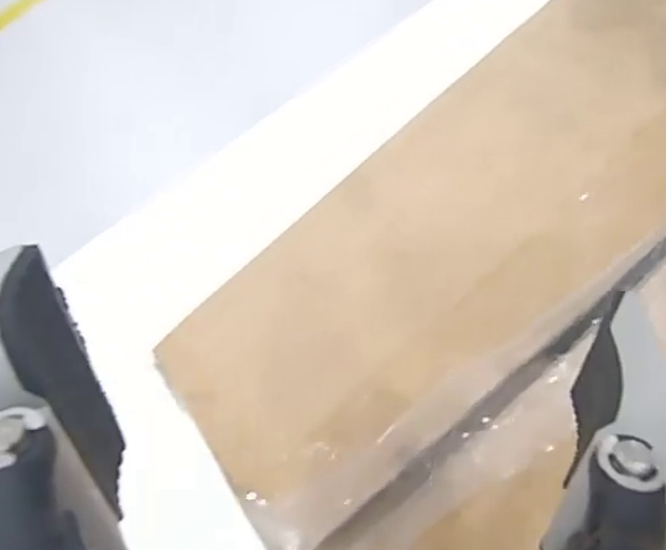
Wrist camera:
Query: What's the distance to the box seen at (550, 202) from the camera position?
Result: Approx. 9.0 in
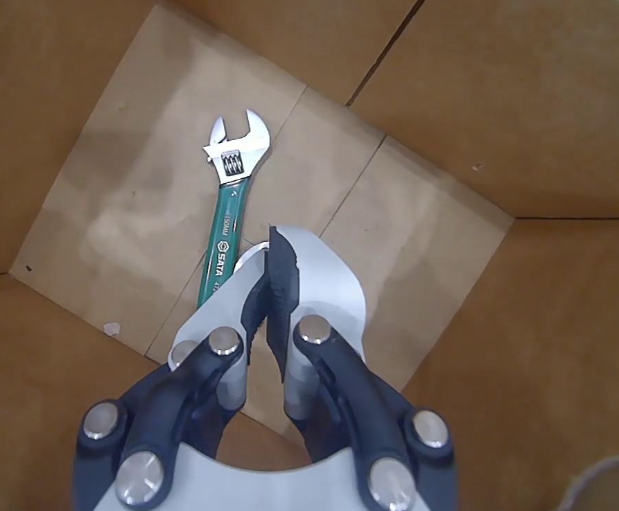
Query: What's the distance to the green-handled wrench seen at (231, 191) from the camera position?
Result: Approx. 8.4 in
